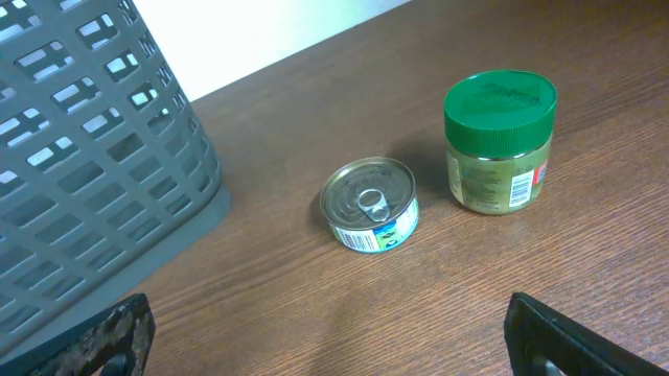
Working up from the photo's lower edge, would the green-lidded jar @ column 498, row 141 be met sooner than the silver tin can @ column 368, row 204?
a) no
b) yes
a)
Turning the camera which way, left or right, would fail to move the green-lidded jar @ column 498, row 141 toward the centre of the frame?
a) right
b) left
b)
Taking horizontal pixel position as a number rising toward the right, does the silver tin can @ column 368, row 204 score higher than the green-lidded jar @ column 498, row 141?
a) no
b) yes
a)
